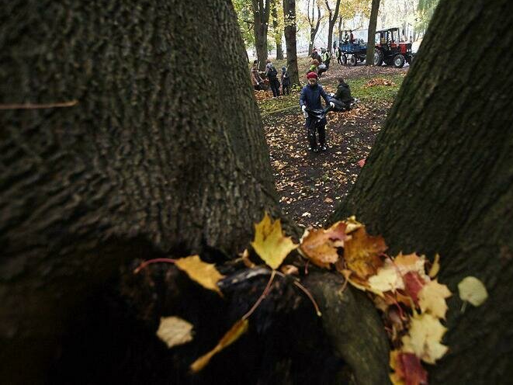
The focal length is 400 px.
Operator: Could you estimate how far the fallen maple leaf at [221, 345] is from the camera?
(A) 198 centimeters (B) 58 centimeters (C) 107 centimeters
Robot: B
